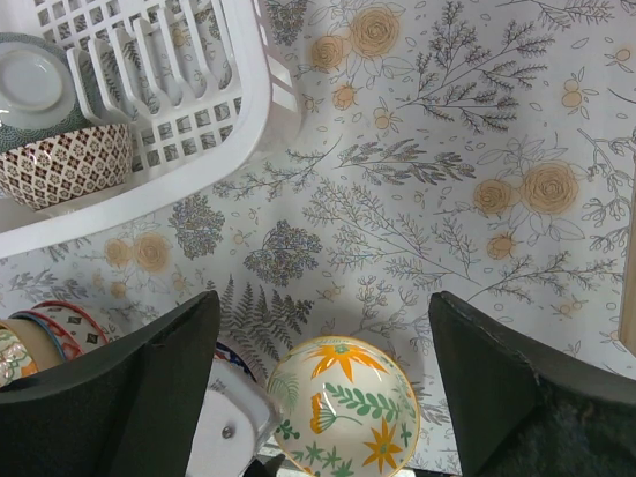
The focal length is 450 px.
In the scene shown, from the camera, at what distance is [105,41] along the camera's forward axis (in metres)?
0.39

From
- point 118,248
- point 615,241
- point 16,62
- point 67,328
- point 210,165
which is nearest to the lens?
point 210,165

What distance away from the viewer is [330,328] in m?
0.40

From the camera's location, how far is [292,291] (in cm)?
40.8

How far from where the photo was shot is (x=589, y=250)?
33.3cm

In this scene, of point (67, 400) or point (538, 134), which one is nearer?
point (67, 400)

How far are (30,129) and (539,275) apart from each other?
0.42m

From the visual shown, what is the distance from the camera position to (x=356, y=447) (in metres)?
0.38

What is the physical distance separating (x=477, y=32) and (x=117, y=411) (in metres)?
0.35

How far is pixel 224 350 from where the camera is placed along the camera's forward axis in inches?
14.21

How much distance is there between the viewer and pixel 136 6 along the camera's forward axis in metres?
0.41

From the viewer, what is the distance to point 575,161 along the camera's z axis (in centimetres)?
32.9

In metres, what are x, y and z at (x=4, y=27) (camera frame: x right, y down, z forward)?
(-0.314, -0.212, 0.451)

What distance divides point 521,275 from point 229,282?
25.4 cm

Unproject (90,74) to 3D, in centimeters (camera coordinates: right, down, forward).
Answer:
(-20.0, -14.4, 39.6)

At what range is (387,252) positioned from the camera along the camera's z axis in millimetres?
379

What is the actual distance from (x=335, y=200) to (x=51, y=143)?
0.22m

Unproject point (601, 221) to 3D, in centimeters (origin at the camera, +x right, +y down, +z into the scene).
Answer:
(21.1, -1.3, 32.9)

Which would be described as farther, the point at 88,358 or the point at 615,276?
the point at 615,276

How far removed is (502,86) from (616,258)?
0.15m

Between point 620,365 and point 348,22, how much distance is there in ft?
1.12

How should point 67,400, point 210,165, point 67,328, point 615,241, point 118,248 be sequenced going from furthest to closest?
point 118,248 → point 67,328 → point 615,241 → point 210,165 → point 67,400

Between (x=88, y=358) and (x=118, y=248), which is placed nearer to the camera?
(x=88, y=358)
